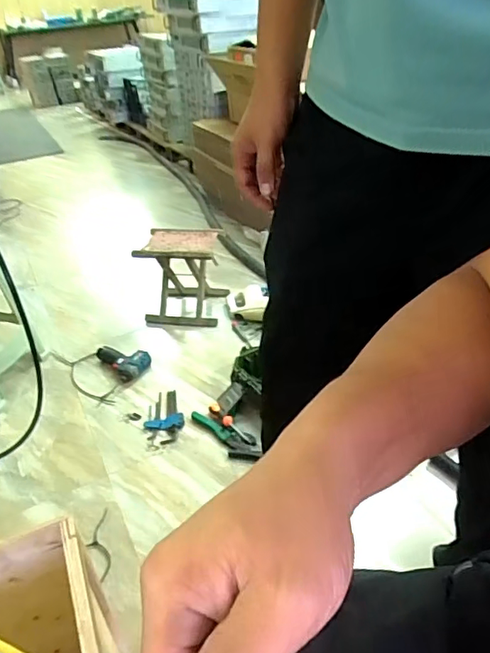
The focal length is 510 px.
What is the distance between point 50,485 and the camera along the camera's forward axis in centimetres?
134.9

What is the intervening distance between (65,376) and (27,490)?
19.56 inches

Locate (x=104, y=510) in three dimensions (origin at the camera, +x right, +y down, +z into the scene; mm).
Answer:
(-341, 446, 1243)

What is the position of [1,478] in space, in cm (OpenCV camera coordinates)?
(-65.4, 40.6, 137.8)

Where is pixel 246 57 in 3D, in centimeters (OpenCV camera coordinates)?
(0.5, -129.5, 247.0)

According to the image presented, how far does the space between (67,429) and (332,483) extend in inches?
56.73

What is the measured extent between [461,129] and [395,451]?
0.28m

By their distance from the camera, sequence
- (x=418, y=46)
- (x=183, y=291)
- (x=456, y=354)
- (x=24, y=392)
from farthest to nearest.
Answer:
(x=183, y=291) → (x=24, y=392) → (x=418, y=46) → (x=456, y=354)

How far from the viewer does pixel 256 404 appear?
1444 mm

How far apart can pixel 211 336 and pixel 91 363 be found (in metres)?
0.43

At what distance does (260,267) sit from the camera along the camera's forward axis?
2.37m

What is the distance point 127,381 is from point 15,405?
0.35m

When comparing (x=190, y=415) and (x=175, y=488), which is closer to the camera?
(x=175, y=488)

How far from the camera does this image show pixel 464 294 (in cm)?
30.8

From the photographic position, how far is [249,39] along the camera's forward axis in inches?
102.15

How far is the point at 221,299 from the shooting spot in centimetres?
205.1

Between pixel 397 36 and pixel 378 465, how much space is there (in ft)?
1.17

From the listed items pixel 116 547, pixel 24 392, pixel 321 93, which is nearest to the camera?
pixel 321 93

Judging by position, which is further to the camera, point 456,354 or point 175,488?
point 175,488

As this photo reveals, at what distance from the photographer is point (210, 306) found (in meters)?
2.02

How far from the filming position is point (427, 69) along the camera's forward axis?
40.7cm

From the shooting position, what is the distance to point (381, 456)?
0.26 meters

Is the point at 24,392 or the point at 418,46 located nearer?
the point at 418,46
